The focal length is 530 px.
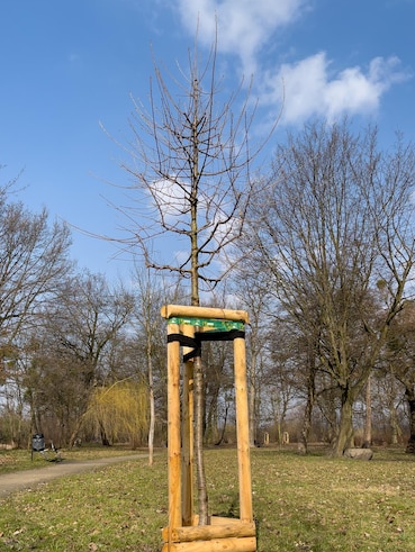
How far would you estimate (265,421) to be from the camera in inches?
1971

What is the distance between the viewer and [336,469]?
1489cm

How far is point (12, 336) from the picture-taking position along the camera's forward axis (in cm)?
2469

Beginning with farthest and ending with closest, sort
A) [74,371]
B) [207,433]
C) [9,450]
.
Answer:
[207,433]
[74,371]
[9,450]

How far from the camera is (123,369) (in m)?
38.3

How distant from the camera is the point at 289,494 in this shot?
31.1 ft

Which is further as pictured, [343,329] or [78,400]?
[78,400]

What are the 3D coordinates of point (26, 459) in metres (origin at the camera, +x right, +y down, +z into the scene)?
(-7.21, 7.31, 20.70)

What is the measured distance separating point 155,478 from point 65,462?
353 inches

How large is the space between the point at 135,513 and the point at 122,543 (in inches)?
73.6

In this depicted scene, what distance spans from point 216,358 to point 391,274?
2226 centimetres

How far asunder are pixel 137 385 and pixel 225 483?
22246mm

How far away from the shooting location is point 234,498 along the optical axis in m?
8.64

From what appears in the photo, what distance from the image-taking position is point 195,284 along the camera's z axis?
5.32 meters

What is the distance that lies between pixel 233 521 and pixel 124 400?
26.1 m

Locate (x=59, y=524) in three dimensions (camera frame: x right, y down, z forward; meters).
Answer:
(-2.00, 3.35, 6.95)

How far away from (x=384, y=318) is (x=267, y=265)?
23.4 ft

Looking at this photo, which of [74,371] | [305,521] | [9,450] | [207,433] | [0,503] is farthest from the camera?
[207,433]

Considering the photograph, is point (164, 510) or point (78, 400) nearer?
point (164, 510)

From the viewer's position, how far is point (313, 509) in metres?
7.94

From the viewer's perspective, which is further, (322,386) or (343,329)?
(322,386)

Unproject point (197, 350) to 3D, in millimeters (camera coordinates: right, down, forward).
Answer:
(-97, 716, 5039)

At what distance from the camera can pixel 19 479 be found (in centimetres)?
1336
